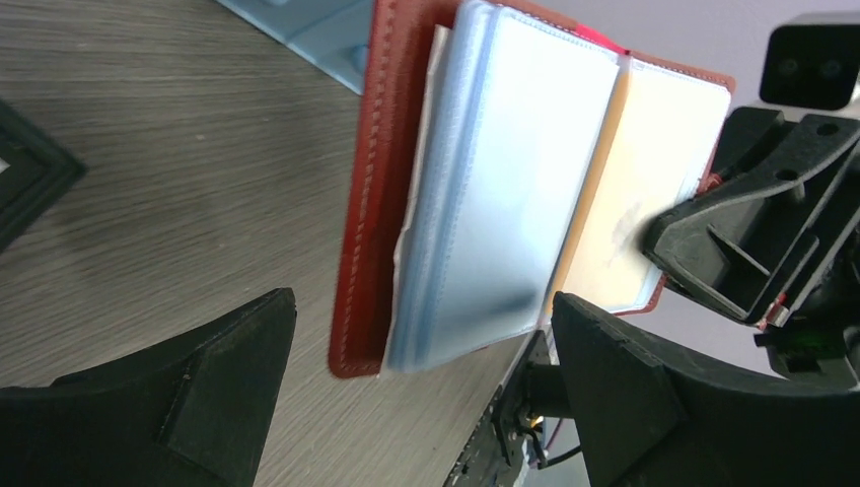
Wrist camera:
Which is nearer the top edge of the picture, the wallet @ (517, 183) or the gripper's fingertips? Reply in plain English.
The wallet @ (517, 183) is closer to the top edge than the gripper's fingertips.
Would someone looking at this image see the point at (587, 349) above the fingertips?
No.
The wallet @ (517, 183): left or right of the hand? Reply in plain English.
To reach the wallet @ (517, 183), the hand has to go right.
